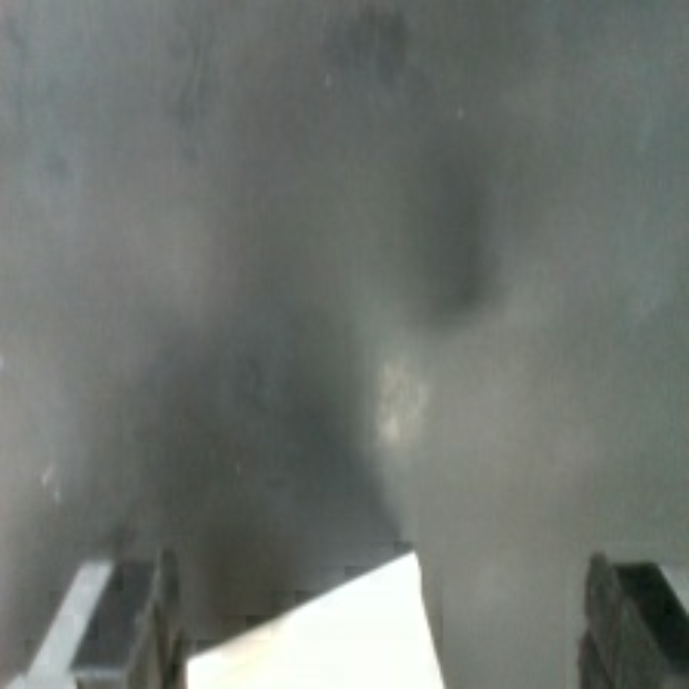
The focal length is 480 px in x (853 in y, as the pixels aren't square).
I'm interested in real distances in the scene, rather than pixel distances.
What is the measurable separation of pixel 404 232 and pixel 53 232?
0.211ft

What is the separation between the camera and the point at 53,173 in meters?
0.083

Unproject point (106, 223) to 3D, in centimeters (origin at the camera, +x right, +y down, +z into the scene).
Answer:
(-4.3, -1.2, 8.7)

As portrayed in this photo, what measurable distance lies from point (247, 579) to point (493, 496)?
60 millimetres

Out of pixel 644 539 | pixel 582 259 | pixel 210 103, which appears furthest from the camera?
pixel 644 539

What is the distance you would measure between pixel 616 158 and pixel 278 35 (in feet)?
0.237

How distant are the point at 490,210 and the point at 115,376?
0.253 ft

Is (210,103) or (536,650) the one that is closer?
(210,103)

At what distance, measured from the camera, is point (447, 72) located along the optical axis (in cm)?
9.2

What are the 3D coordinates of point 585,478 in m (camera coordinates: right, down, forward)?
(0.060, 0.020, 0.124)

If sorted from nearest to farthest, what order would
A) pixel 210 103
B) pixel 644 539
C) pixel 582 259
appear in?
pixel 210 103
pixel 582 259
pixel 644 539

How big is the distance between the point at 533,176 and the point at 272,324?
56mm

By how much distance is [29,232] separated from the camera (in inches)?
3.34

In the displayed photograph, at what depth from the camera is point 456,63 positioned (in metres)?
0.092

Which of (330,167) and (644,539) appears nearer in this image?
(330,167)

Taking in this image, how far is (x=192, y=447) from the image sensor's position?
101 mm

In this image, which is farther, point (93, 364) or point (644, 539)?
point (644, 539)

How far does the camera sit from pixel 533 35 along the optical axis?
94 mm

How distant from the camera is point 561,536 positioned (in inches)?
5.01

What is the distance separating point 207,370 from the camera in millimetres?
97

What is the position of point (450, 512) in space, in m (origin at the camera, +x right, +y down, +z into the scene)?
(0.025, 0.024, 0.118)

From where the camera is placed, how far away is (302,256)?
0.095 metres
